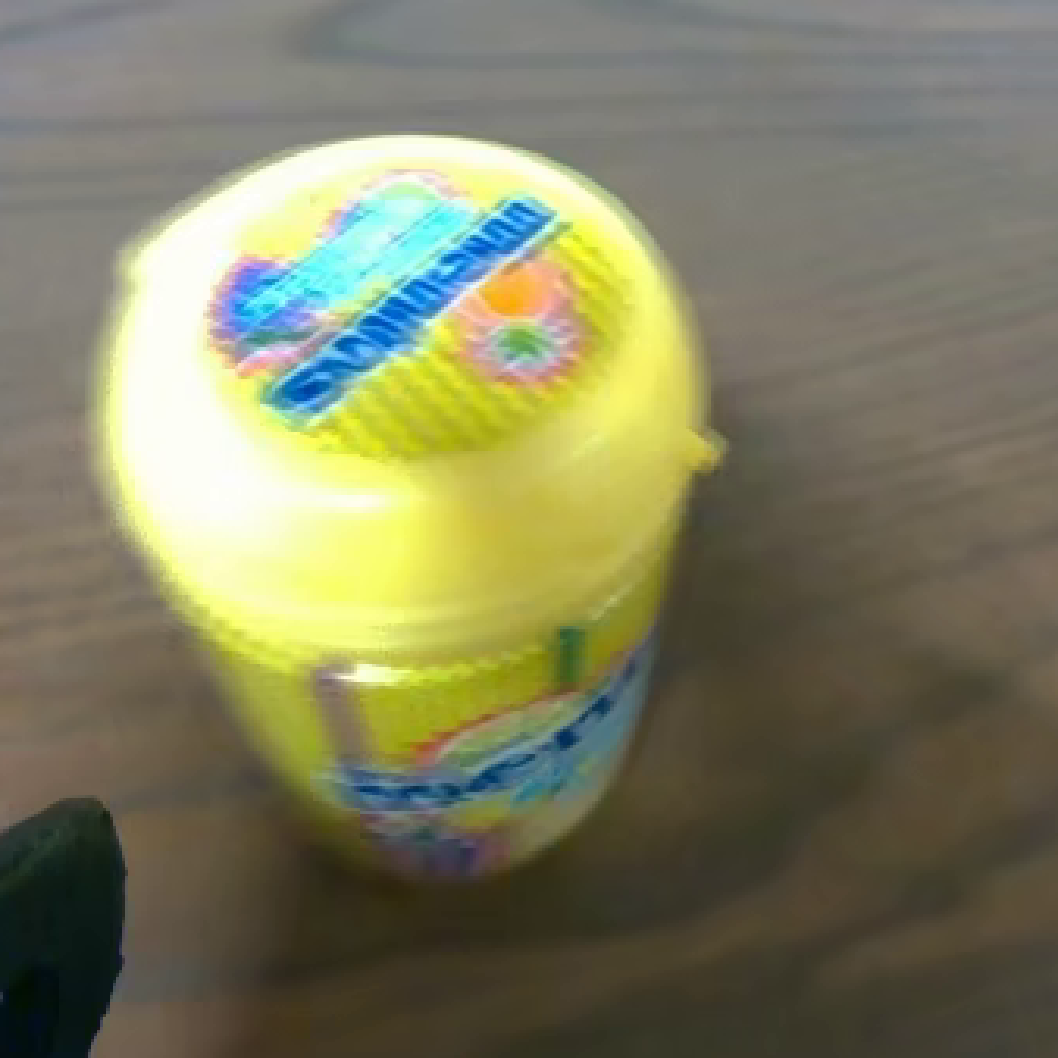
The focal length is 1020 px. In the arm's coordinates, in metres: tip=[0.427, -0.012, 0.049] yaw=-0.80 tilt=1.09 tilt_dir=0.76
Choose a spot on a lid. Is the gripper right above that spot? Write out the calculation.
Lid: at (405, 417)
Going straight down, the gripper lands at: (586, 1019)
Error right in the image ≈ -0.017 m
Error up in the image ≈ 0.025 m
Image right, in the arm's axes = (cos(yaw), sin(yaw)) = (cos(-0.80), sin(-0.80)) = (0.697, -0.717)
Image up, in the arm's axes = (-sin(yaw), cos(yaw)) = (0.717, 0.697)
Move = error right × image right + error up × image up = -0.017 × (0.697, -0.717) + 0.025 × (0.717, 0.697) = (0.006, 0.030) m
New position = tip + move = (0.427, -0.012) + (0.006, 0.030) = (0.433, 0.018) m
Distance to move = √(0.006² + 0.030²) = 0.031 m
Lined up (within 0.02 m)? 0.031 ≥ 0.02, so no
